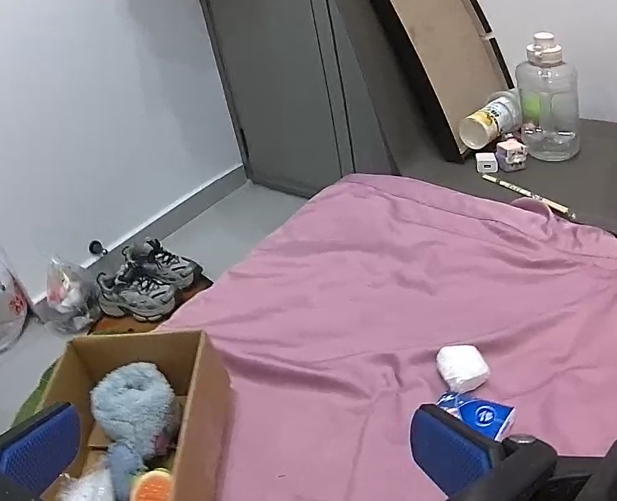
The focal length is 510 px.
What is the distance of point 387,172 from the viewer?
148.6 centimetres

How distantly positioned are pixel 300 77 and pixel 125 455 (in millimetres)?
1305

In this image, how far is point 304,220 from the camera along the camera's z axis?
2.462 feet

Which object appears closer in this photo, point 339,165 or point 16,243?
point 16,243

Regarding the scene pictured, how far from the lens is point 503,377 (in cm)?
46.7

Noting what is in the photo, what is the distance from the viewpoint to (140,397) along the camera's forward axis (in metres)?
0.443

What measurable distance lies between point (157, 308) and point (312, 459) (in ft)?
3.188

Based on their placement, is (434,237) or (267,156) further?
(267,156)

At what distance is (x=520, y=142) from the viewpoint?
0.883 meters

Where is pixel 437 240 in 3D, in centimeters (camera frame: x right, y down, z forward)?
(16.5, -1.4, 64.5)

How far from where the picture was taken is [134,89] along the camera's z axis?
147.0cm

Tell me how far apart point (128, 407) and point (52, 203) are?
1.127 metres

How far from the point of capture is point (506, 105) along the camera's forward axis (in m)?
0.928

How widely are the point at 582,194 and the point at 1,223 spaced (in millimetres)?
1389

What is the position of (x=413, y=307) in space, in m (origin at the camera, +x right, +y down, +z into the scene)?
(0.118, 0.062, 0.566)

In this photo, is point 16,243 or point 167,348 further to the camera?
point 16,243

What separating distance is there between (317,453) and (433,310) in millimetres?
210

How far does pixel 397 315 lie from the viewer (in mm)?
560

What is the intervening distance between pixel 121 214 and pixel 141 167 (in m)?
0.162

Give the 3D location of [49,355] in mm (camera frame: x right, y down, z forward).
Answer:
(-716, 288, 1282)

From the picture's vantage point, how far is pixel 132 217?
1593 millimetres

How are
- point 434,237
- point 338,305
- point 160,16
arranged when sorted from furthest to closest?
point 160,16 > point 434,237 > point 338,305

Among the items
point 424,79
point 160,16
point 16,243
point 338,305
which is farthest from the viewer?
point 160,16
